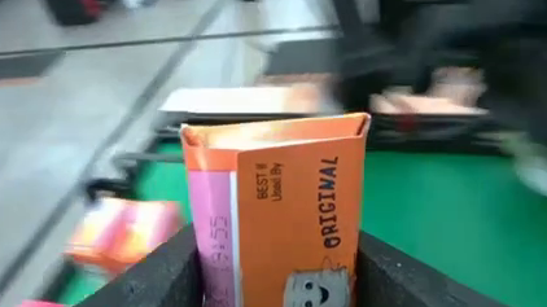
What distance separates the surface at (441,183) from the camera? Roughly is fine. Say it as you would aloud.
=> five hundred eighty-seven millimetres
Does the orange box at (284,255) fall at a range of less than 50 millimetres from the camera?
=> nope
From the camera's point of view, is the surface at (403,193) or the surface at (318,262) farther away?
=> the surface at (403,193)
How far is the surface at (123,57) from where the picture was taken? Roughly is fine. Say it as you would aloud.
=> three thousand two hundred seventy-six millimetres
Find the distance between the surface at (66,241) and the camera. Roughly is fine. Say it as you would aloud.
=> one thousand eight hundred sixty-two millimetres
